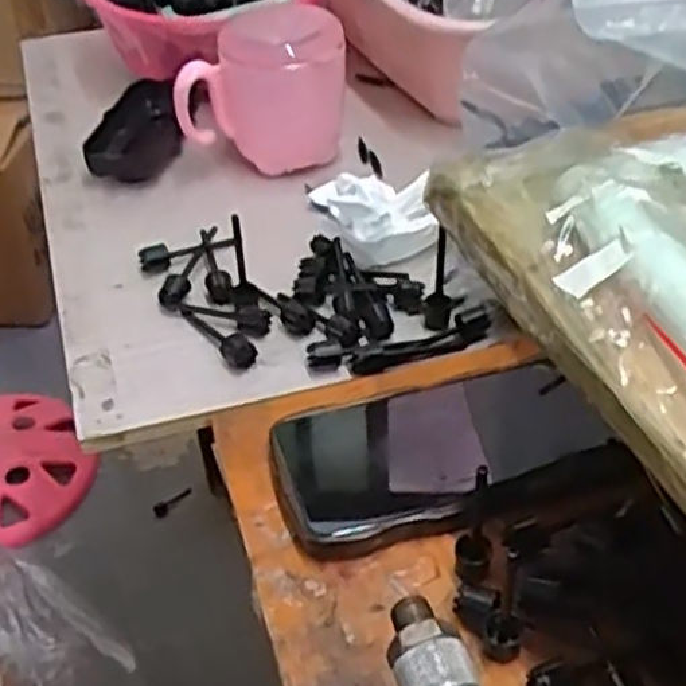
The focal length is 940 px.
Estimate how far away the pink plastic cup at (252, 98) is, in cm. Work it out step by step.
Edge pixels: (266, 5), (266, 175)
True size ≈ 11.2 cm
Size in the image = 175 − 5 = 170 px
Depth = focal length × true size ÷ size in the image = 940 × 11.2 ÷ 170 = 61.9 cm
